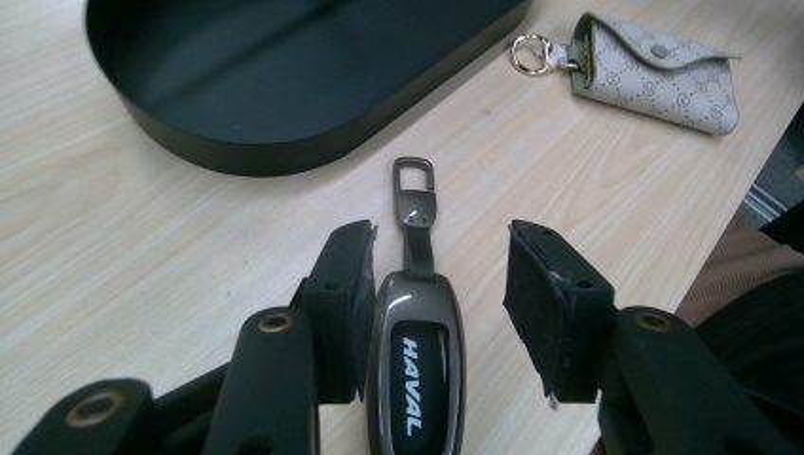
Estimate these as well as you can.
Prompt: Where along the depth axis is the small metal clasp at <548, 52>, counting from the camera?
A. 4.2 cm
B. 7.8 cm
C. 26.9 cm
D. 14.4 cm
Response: C

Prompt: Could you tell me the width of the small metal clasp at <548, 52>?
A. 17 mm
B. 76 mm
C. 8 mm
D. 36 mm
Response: D

